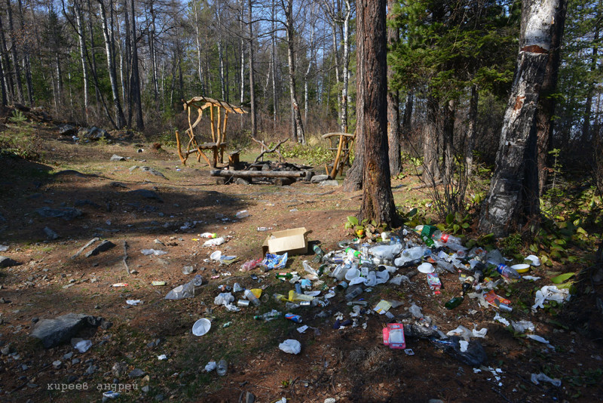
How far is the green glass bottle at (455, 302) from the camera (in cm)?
319.7
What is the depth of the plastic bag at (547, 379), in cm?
234.8
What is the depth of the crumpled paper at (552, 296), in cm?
310.2
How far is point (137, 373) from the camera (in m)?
2.59
